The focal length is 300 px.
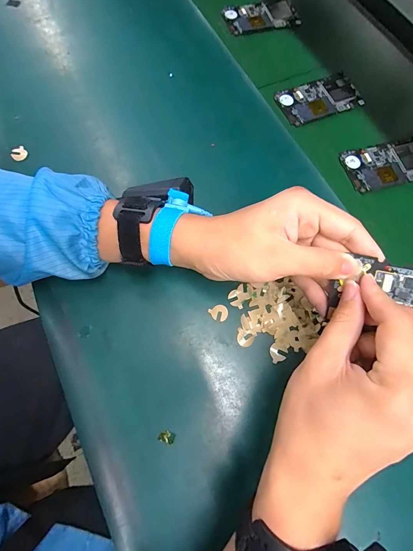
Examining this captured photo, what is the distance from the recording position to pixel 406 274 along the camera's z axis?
0.217 metres

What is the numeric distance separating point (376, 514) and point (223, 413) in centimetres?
15.5

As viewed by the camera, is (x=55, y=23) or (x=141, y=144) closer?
(x=141, y=144)

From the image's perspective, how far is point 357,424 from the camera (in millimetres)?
171

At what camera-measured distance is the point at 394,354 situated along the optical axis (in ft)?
0.556

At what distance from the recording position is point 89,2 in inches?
16.94

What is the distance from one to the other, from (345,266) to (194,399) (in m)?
0.185

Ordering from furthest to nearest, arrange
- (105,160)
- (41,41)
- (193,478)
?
(41,41)
(105,160)
(193,478)

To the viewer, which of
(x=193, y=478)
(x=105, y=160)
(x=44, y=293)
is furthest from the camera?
(x=105, y=160)

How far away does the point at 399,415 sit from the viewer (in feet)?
0.517

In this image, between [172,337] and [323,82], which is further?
[323,82]

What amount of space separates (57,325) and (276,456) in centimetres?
23.3

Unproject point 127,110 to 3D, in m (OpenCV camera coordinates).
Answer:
(-0.104, -0.221, 0.387)

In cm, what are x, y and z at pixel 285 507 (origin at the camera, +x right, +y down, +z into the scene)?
(4.7, 13.8, 18.9)

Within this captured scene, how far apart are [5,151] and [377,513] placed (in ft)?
1.782

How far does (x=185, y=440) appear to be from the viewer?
0.283m

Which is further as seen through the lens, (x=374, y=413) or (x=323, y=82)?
(x=323, y=82)

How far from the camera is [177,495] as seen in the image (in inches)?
10.67

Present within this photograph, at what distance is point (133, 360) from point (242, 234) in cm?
17.0

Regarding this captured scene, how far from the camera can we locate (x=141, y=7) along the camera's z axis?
0.440 meters

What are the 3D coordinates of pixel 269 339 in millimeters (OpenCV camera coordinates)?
(64, 65, 310)

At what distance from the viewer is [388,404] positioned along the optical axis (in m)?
0.160

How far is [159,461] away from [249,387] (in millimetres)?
102
